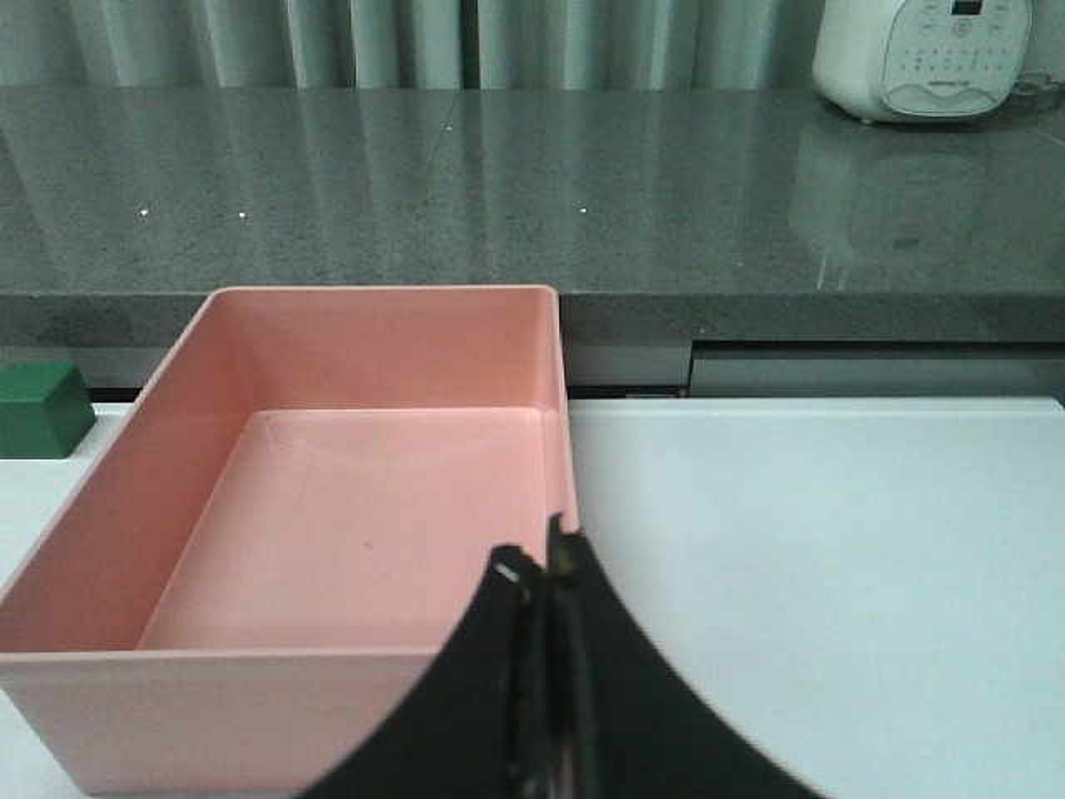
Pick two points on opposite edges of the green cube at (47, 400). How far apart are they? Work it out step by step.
Real span ≈ 6.5 cm
Edges: (47, 363), (47, 456)
Apparent span = 456 - 363 = 93 px
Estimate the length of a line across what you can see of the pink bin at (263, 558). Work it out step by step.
Real span ≈ 36.7 cm
Edges: (53, 749), (520, 286)
Apparent span = √((520 - 53)² + (749 - 286)²) = 658 px
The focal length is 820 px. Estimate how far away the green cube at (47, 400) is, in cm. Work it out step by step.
Depth = focal length × real span / apparent span = 820 × 6.5 / 93 = 57.3 cm
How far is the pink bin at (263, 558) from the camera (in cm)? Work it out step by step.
Depth = focal length × real span / apparent span = 820 × 36.7 / 658 = 45.7 cm
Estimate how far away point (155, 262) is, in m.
0.63
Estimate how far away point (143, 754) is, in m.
0.35
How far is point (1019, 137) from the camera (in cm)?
91.0
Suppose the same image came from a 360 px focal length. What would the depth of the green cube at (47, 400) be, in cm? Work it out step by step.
Depth = focal length × real span / apparent span = 360 × 6.5 / 93 = 25.2 cm
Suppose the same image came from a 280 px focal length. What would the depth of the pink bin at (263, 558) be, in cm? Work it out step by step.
Depth = focal length × real span / apparent span = 280 × 36.7 / 658 = 15.6 cm
